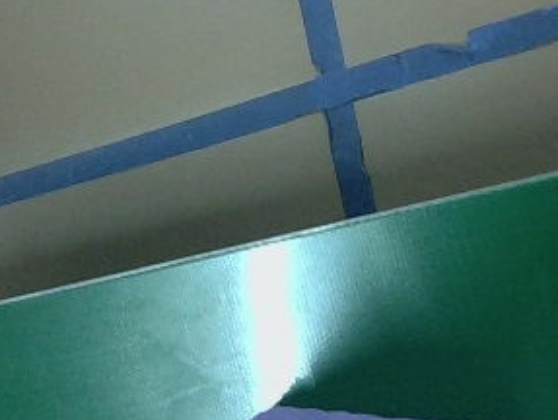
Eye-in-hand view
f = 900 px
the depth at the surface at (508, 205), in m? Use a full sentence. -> Looking through the camera, the surface at (508, 205) is about 0.179 meters away.
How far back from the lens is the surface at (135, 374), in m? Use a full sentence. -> In camera coordinates, the surface at (135, 374) has a depth of 0.217 meters.
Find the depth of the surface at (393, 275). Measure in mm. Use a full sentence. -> Looking through the camera, the surface at (393, 275) is about 190 millimeters away.
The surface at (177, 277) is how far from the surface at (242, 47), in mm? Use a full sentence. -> The surface at (242, 47) and the surface at (177, 277) are 96 millimeters apart.
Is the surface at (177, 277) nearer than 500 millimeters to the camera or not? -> Yes.
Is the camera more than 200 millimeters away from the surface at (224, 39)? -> Yes.
